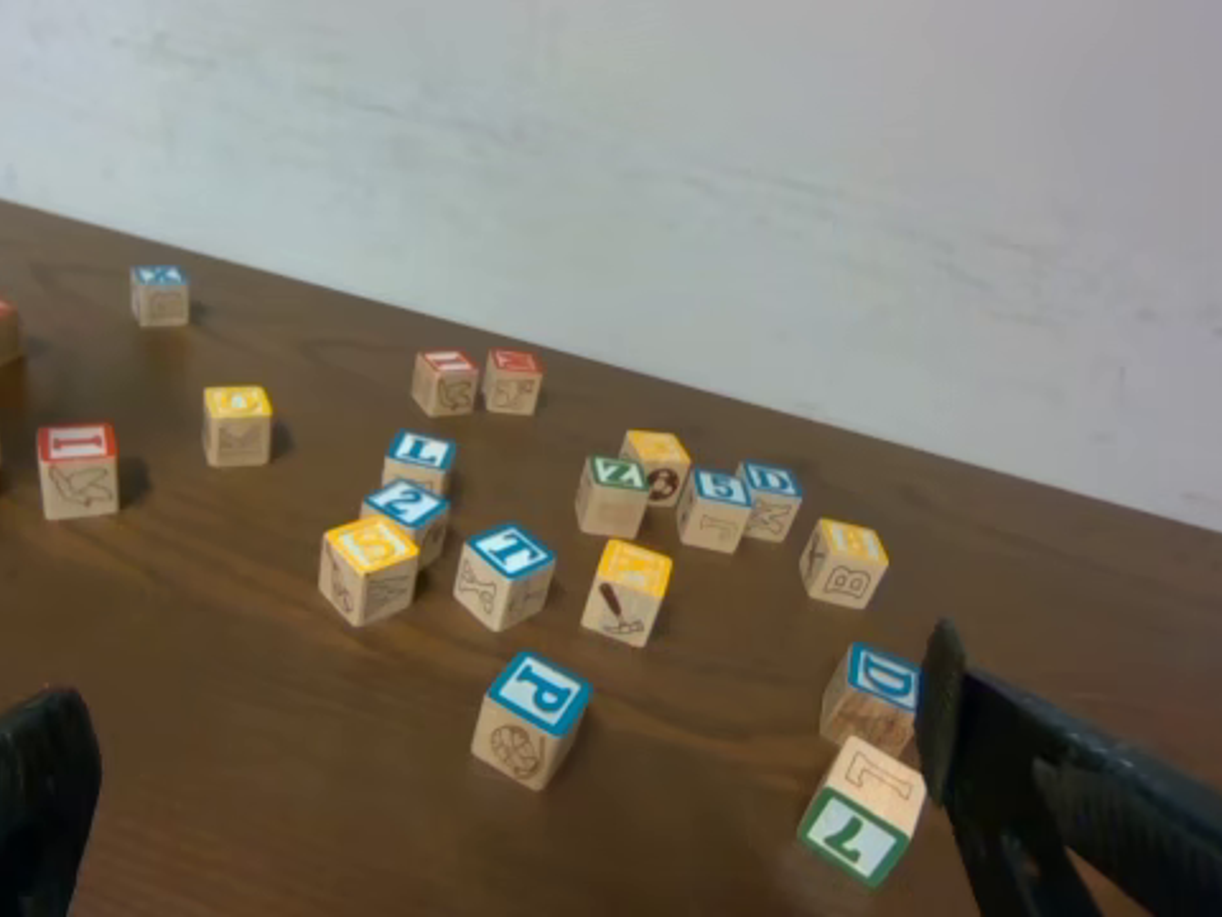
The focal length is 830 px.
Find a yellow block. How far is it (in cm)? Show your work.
Location: (635, 569)
Endpoints: (605, 558), (667, 579)
Size in pixels = √((667 - 605)² + (579 - 558)²) = 65 px
True size ≈ 2.8 cm
Distance from the camera = focal length × true size / size in pixels = 830 × 2.8 / 65 = 35.8 cm
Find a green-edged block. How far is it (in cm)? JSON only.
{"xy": [849, 836], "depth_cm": 28.4}
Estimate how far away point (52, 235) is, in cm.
63.0
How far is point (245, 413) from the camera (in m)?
0.41
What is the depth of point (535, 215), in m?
0.59
